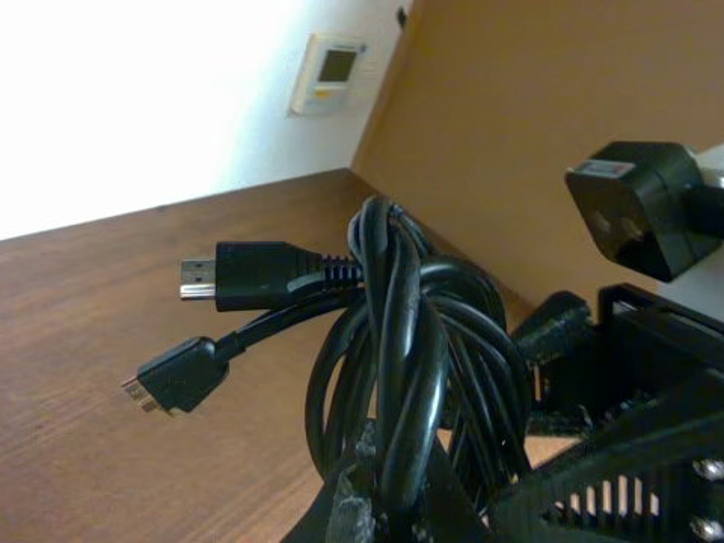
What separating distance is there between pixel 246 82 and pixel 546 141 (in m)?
0.488

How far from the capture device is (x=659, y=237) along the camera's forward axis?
14.2 centimetres

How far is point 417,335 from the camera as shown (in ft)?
0.294

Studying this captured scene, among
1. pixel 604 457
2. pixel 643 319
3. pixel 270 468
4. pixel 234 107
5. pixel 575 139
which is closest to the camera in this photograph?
pixel 604 457

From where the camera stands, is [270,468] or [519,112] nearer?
[270,468]

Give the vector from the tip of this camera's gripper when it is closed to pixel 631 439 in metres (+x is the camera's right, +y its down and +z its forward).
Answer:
(0.065, 0.012, 0.031)

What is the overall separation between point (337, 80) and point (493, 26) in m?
0.280

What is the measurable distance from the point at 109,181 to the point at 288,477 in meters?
0.421

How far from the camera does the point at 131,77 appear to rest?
567 mm

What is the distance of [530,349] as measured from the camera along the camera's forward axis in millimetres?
188

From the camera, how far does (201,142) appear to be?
0.701 meters

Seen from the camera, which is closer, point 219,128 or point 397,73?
point 219,128

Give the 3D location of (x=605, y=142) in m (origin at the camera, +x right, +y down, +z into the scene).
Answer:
(0.391, -0.207, 0.752)

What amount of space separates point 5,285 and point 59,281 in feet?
0.151

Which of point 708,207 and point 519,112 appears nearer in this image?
point 708,207

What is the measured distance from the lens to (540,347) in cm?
18.9

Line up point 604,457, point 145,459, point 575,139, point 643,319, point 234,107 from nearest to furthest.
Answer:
point 604,457 < point 643,319 < point 145,459 < point 234,107 < point 575,139

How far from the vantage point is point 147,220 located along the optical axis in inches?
26.89

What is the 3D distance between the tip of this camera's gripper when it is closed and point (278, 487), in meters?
0.406

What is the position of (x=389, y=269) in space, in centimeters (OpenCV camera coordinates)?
(0.6, 0.0, 10.5)

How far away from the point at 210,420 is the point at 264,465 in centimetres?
6.9

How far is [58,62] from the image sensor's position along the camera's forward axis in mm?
500

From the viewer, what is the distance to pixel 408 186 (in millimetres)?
992

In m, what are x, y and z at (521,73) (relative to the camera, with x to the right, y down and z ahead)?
(0.268, -0.333, 0.801)

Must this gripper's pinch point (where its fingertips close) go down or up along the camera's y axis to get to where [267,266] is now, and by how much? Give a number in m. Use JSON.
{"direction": "up", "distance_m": 0.035}

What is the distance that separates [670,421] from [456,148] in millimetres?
837

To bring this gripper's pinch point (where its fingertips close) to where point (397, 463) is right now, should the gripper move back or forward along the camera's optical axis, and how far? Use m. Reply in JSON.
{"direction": "back", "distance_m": 0.023}
